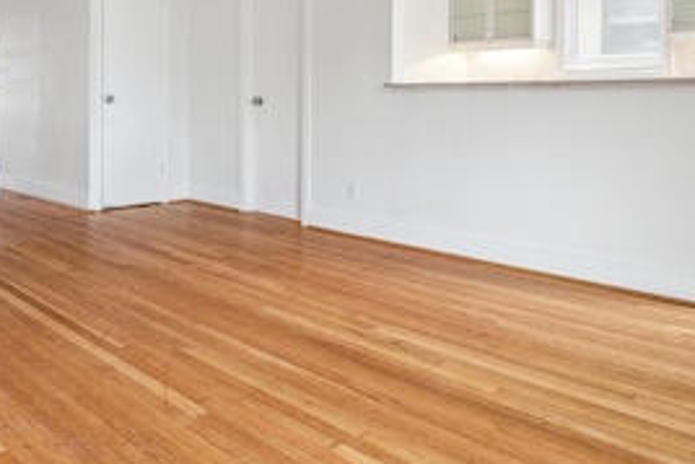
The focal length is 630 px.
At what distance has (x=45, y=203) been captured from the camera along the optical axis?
5458 mm

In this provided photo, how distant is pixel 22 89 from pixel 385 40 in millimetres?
3688

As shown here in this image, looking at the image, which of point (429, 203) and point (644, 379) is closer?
point (644, 379)

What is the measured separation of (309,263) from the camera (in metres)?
4.04

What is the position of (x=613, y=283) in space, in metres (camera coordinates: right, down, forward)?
(1.35, 0.21, 3.96)

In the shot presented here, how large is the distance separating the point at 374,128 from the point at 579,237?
4.83 ft

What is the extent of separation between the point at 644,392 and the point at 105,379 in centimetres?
188

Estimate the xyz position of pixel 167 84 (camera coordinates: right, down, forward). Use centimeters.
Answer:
(-172, -140, 564)

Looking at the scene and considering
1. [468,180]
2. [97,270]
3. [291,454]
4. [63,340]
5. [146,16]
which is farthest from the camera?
[146,16]

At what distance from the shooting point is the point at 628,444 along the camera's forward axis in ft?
7.44

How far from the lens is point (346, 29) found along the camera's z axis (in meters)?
4.73

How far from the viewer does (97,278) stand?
3.40 meters

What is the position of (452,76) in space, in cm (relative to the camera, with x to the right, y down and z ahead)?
(81, -132, 538)

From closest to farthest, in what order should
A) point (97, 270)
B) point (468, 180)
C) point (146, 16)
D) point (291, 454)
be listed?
1. point (291, 454)
2. point (97, 270)
3. point (468, 180)
4. point (146, 16)

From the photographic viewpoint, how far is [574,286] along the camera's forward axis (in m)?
3.96

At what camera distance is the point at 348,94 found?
480 cm

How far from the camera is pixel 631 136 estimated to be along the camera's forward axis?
151 inches

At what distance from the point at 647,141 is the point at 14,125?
5424 mm

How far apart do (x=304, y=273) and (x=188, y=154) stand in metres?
2.71

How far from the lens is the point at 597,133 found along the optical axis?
3926mm

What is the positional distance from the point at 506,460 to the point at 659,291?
211cm

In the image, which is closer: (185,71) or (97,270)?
(97,270)

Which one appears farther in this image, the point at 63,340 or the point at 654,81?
the point at 654,81
